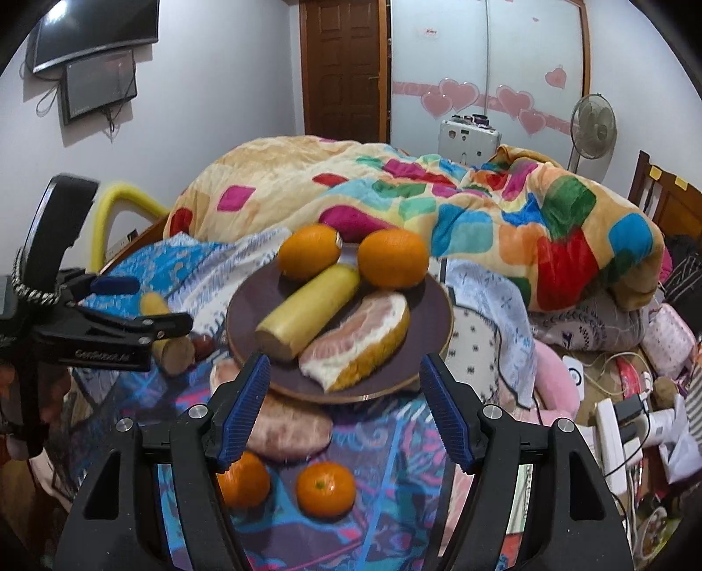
[INFO] estimated depth of the spot at 363,119: 221 centimetres
[INFO] line length the spot at 420,175 to the spot at 226,139: 152 centimetres
[INFO] the spot at 240,473 depth value: 11 centimetres
[INFO] farther-by the spot at 226,139 vs the spot at 420,175: 78 centimetres
[INFO] extra depth of the spot at 528,123 over the spot at 394,470: 115 centimetres
[INFO] line length the spot at 528,123 to the spot at 240,473: 220 centimetres
